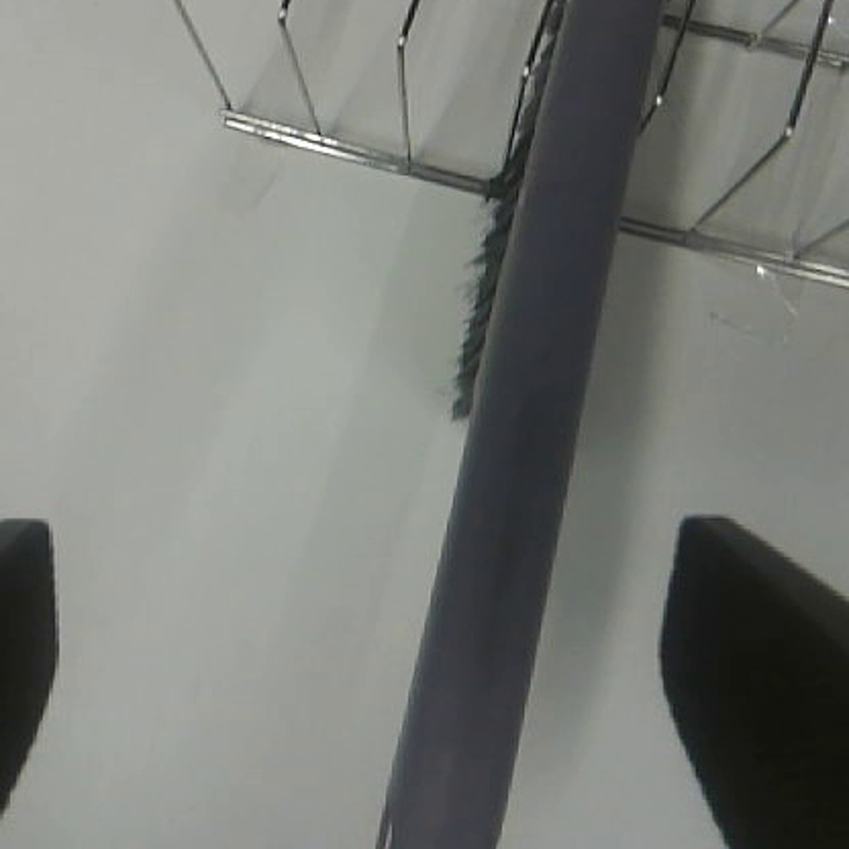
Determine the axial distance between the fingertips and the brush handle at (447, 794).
87 mm.

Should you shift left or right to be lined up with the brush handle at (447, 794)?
Right.

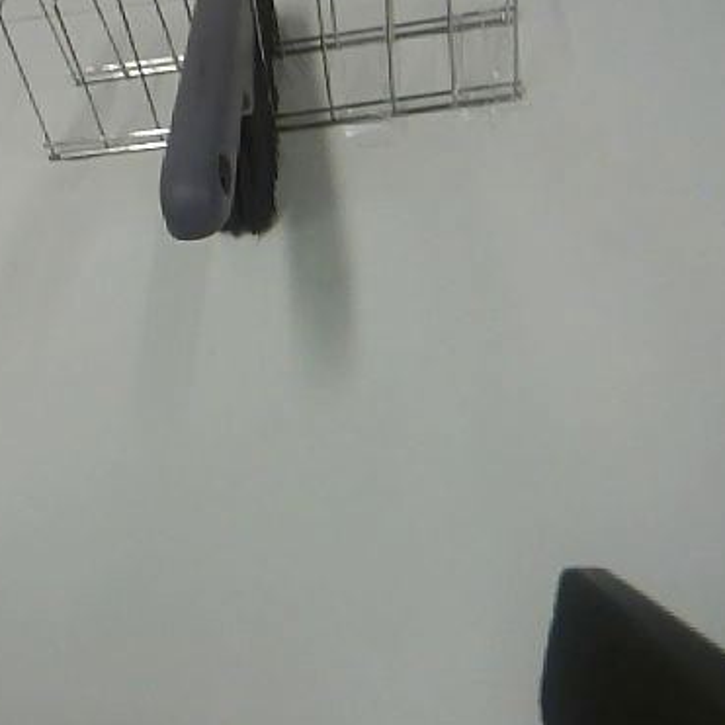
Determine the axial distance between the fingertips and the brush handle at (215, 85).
353 mm.

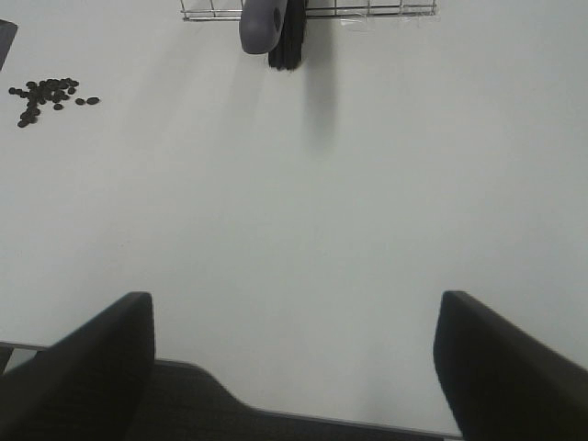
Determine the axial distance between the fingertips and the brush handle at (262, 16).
262 mm.

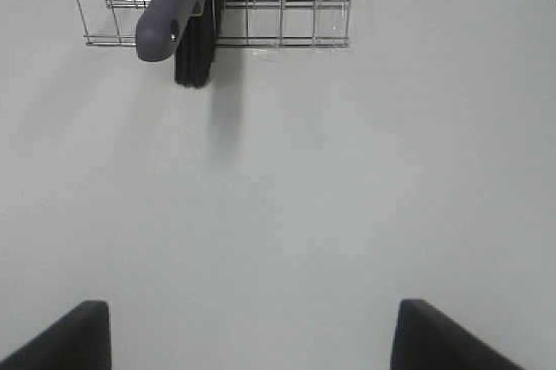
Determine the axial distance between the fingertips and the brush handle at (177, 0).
318 mm.

